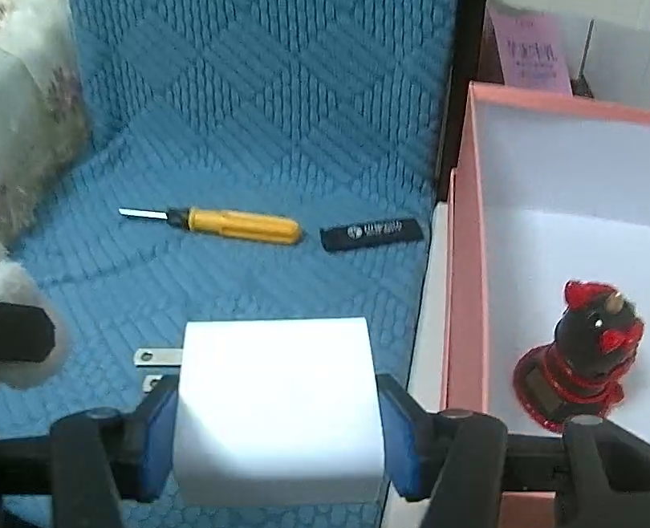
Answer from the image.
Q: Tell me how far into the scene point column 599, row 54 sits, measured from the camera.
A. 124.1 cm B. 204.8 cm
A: A
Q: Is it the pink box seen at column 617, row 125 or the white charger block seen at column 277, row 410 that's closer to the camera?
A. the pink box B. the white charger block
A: B
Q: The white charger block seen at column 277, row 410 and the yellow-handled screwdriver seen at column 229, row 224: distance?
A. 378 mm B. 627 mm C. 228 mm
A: A
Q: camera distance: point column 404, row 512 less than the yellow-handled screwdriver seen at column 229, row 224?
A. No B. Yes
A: B
